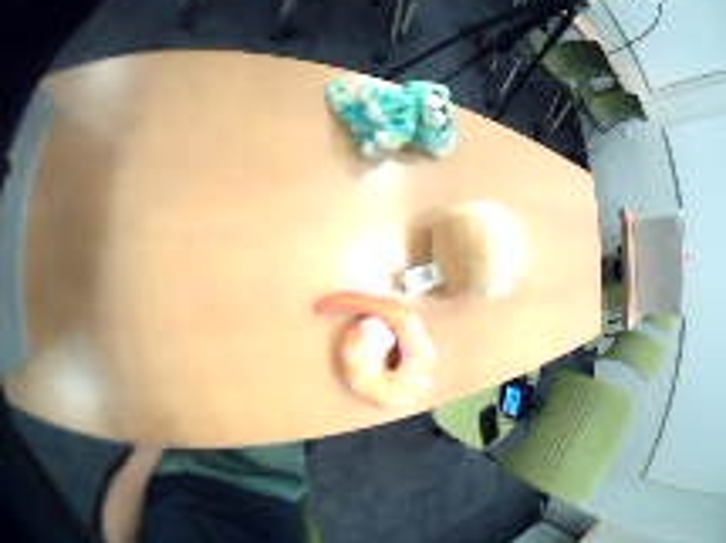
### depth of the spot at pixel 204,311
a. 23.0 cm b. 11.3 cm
a

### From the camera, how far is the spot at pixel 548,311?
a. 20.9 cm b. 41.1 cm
b

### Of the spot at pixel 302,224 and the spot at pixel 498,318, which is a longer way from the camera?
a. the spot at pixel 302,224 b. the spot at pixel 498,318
b

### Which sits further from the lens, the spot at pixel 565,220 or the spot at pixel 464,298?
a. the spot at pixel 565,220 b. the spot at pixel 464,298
a

